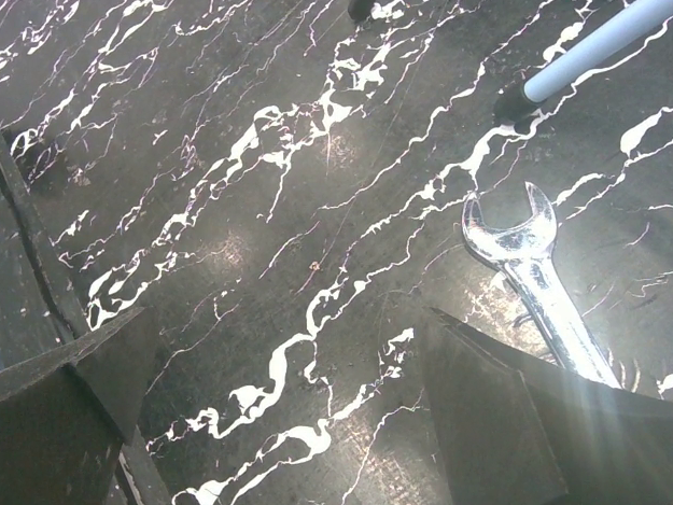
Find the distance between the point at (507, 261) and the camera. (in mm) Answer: 256
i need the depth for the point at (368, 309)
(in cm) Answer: 27.6
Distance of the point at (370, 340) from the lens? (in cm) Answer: 27.1
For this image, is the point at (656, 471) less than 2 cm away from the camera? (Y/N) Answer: N
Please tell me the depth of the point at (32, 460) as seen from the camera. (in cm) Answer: 7.3
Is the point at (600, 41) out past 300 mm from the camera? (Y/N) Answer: N
